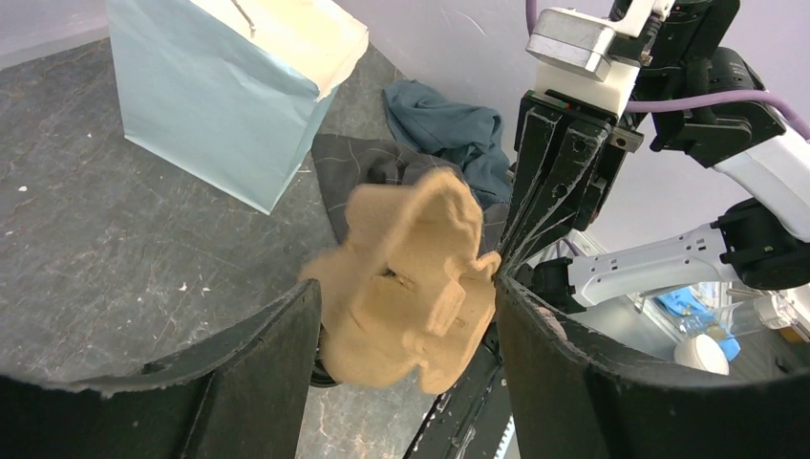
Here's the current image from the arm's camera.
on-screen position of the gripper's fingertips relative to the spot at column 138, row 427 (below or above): above
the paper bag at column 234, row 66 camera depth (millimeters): 397
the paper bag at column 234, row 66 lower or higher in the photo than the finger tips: higher
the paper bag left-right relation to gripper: left
